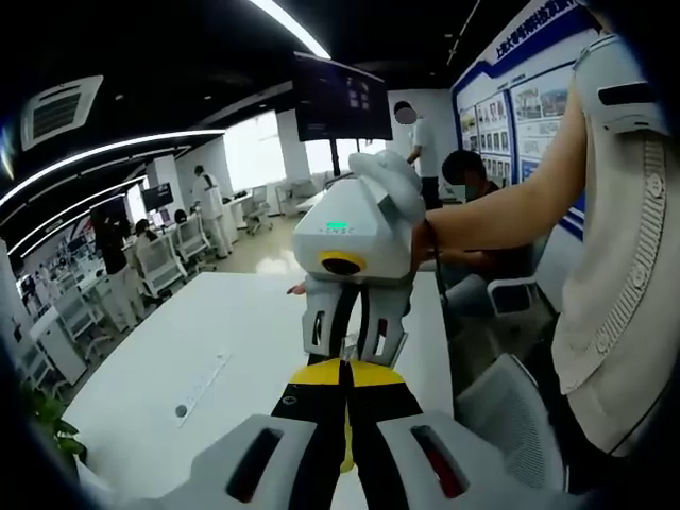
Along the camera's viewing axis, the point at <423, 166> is 2.145 metres out.
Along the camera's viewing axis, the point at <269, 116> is 4.388 metres out.
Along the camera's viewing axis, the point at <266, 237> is 4.101 metres out.
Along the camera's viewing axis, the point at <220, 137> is 4.680 metres out.
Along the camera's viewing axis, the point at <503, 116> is 1.686 metres out.
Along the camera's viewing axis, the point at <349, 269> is 0.132 metres out.
